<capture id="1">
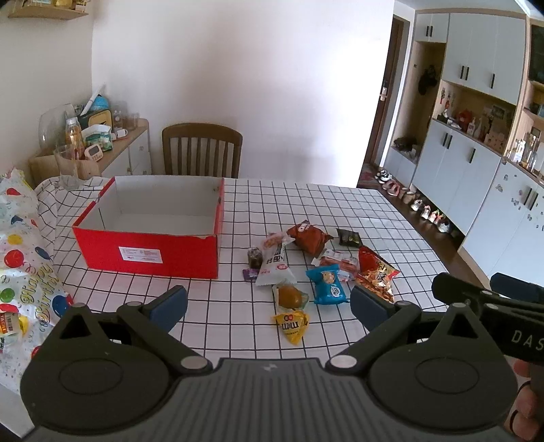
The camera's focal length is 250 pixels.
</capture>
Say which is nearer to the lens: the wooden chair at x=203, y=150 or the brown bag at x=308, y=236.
the brown bag

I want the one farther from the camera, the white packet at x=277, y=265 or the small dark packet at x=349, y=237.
the small dark packet

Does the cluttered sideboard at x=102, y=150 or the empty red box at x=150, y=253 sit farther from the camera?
the cluttered sideboard

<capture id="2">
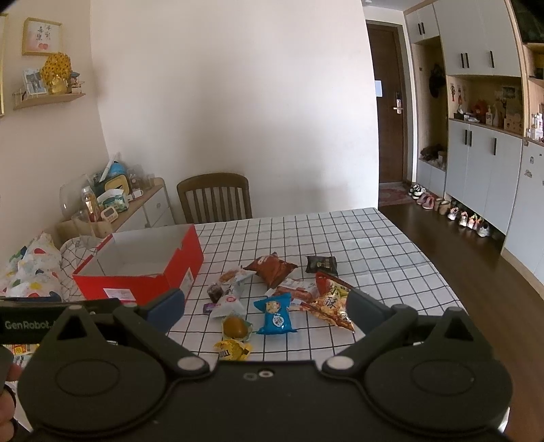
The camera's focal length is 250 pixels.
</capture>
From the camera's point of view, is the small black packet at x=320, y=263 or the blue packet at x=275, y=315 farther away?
the small black packet

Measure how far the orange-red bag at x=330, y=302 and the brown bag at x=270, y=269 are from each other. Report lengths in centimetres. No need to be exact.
16 cm

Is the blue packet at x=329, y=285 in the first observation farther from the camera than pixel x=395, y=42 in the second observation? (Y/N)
N

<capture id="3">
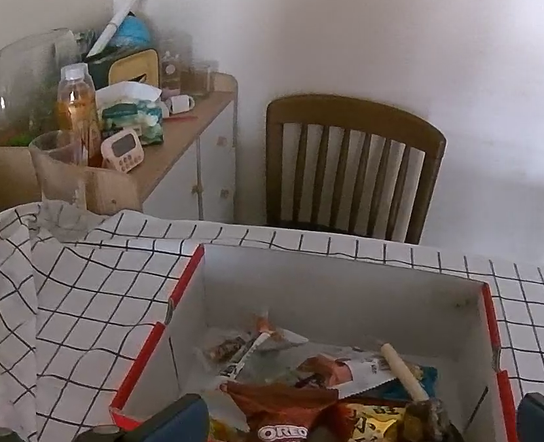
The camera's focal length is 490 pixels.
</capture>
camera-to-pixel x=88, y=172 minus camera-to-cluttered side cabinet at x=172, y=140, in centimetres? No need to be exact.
-21 cm

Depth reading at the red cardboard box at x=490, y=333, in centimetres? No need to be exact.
36 cm

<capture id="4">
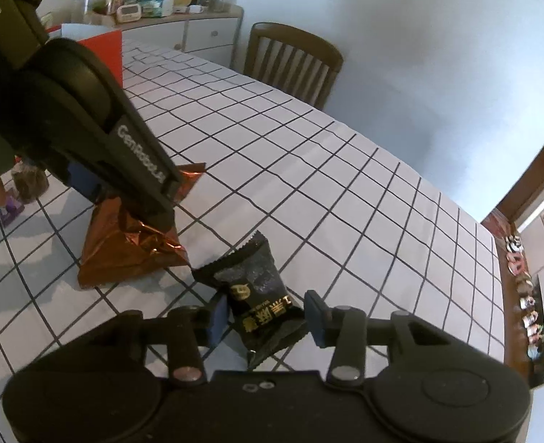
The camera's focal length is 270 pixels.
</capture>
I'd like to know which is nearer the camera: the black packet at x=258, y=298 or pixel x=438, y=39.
the black packet at x=258, y=298

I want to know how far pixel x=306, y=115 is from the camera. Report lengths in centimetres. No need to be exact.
36 cm

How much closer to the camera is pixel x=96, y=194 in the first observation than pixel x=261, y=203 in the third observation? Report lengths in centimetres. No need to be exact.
74 cm

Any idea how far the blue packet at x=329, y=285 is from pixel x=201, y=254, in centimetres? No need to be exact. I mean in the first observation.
22 cm

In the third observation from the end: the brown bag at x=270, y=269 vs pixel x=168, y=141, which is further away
pixel x=168, y=141

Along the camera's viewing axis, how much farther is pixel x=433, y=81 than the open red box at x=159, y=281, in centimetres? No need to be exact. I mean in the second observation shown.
166 cm

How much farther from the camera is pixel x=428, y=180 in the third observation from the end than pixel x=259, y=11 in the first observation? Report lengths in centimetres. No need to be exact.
154 cm

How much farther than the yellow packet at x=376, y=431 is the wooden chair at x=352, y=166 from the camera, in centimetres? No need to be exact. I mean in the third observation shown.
90 cm

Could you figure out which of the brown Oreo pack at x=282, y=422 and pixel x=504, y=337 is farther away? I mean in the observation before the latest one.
pixel x=504, y=337

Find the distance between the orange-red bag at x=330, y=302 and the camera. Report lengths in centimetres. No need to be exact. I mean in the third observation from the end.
38 cm

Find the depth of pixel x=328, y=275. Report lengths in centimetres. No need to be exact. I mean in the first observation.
43 cm

